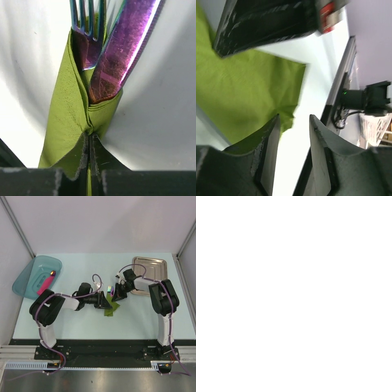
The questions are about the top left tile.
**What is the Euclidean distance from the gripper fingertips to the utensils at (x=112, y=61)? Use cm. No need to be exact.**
Distance is 7 cm.

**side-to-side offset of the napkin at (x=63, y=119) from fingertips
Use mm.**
22 mm left or so.

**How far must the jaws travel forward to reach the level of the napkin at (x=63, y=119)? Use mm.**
14 mm or so.

